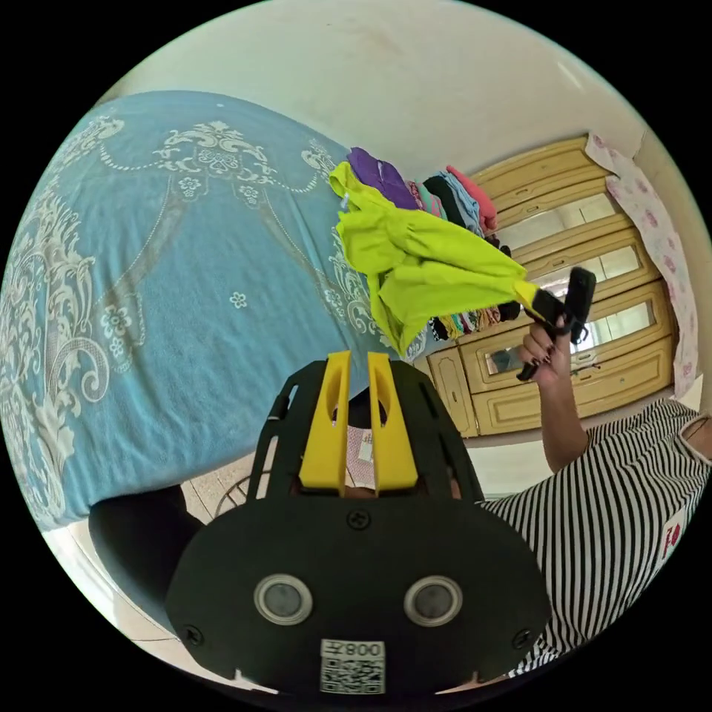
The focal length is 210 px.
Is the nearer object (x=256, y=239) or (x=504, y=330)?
(x=256, y=239)

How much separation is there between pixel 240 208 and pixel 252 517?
1.541 ft

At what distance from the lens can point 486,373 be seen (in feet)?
4.716

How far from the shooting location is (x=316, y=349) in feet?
1.175

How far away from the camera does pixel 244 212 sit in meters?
0.303

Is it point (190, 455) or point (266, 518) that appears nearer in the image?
point (266, 518)

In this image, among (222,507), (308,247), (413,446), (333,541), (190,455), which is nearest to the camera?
(333,541)

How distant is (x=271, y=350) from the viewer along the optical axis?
302mm

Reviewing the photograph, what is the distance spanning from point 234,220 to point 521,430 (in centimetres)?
212.1

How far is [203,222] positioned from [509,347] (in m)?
1.759

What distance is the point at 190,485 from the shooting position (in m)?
0.548

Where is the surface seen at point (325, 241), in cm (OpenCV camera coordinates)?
(-7.4, -27.9, 43.4)

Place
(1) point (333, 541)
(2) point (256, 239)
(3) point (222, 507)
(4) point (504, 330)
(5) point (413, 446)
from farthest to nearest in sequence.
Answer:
(4) point (504, 330), (3) point (222, 507), (2) point (256, 239), (5) point (413, 446), (1) point (333, 541)

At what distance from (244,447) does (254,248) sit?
326 millimetres

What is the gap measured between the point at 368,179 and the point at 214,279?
2.575 ft

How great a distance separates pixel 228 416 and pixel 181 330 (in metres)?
0.130

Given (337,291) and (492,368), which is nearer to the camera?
(337,291)

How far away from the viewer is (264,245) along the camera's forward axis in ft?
1.063

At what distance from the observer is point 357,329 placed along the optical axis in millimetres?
439

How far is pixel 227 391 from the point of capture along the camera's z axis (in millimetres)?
243

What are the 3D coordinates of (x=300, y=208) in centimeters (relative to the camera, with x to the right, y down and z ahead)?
(-13.6, -36.2, 40.4)

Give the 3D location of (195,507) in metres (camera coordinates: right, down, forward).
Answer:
(-0.629, 0.563, 0.529)

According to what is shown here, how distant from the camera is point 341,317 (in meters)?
0.416
